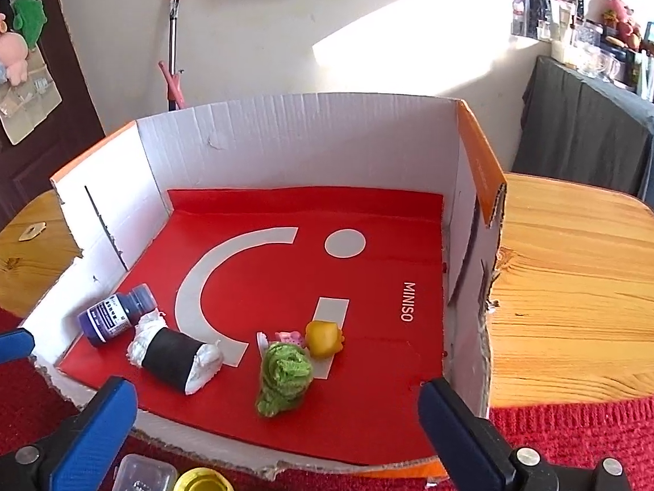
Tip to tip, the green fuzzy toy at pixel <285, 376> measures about 0.036 metres.
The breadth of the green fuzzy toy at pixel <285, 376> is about 0.025 metres.
